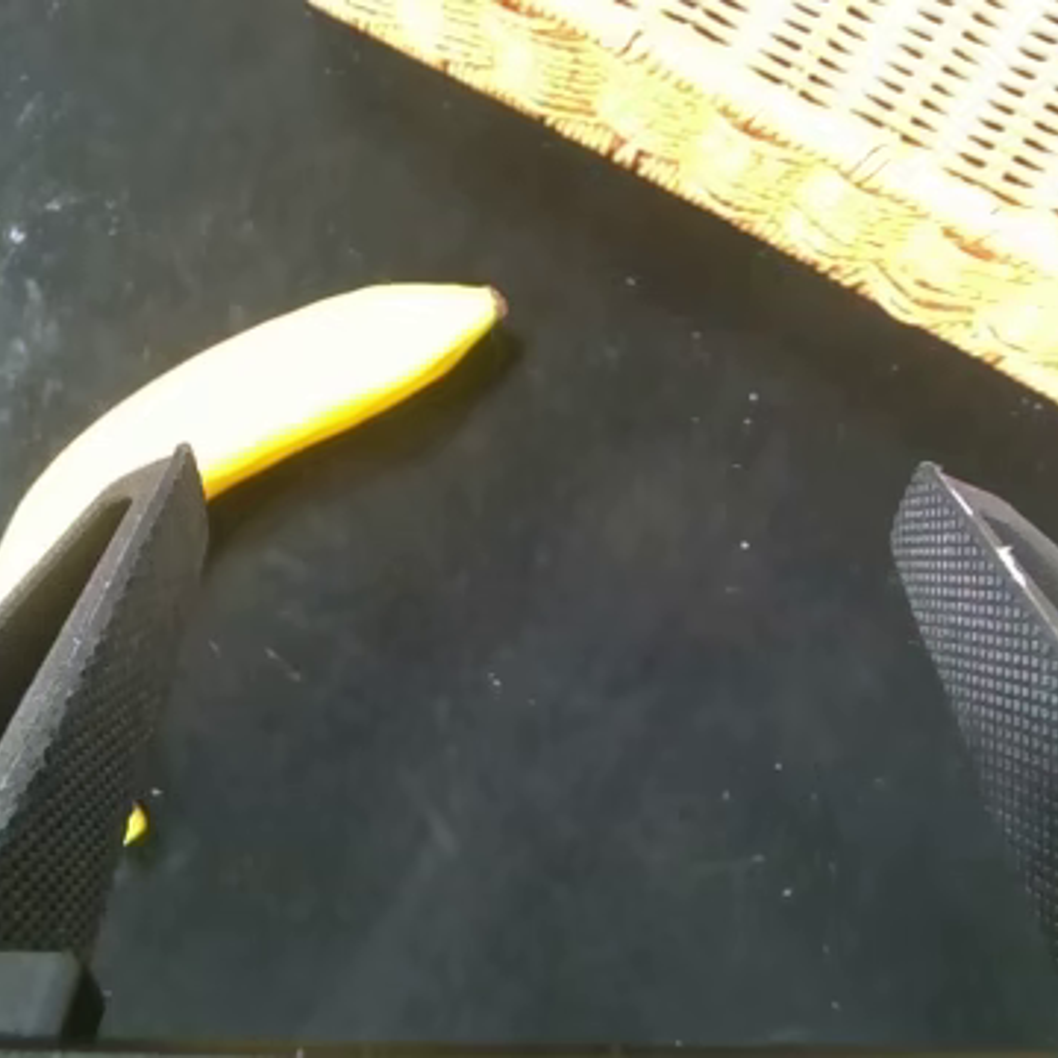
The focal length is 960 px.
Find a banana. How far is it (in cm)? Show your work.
Location: (236, 412)
Opposite edges: (7, 530), (482, 285)
Size in pixels = √((482 - 7)² + (530 - 285)²) = 534 px
Actual size ≈ 14.7 cm
Distance = focal length · actual size / size in pixels = 960 · 14.7 / 534 = 26.4 cm
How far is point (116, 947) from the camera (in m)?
0.278
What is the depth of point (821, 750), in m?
0.249
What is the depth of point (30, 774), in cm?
8.1
